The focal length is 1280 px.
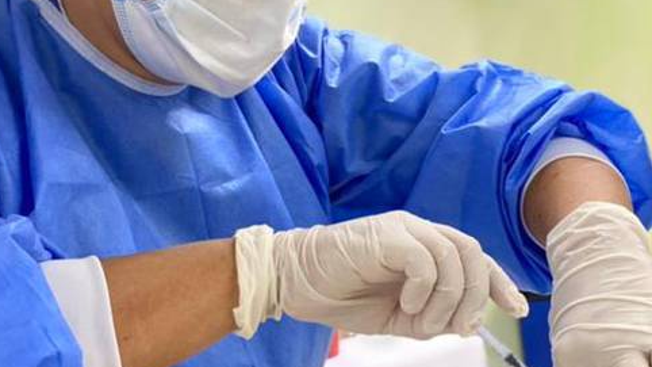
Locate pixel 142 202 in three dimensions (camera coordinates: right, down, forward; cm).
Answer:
(-14, 1, 100)

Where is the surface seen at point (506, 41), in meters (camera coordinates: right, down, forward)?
(0.48, -0.37, 3.36)

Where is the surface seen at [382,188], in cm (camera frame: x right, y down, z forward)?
(5, 1, 119)

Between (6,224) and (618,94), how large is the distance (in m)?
2.31

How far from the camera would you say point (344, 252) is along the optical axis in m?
0.88

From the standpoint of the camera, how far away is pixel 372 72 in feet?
3.85

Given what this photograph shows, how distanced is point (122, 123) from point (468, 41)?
7.74 feet

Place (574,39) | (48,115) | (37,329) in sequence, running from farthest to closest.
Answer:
(574,39) → (48,115) → (37,329)

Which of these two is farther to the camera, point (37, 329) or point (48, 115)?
point (48, 115)

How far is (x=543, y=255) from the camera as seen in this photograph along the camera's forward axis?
113 centimetres

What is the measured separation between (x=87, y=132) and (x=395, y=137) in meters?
0.30

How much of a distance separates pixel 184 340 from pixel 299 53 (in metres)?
0.43

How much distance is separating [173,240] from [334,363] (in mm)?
1006

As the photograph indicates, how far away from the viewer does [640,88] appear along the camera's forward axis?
3153mm

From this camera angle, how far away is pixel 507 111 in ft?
3.70

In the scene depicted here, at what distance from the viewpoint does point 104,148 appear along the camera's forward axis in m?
1.01

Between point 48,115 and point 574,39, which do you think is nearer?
point 48,115

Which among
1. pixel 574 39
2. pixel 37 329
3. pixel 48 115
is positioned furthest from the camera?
pixel 574 39

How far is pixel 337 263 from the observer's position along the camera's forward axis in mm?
881

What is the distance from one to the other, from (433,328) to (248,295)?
0.16 metres

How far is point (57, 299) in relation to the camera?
30.7 inches

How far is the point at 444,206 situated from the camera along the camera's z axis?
45.7 inches
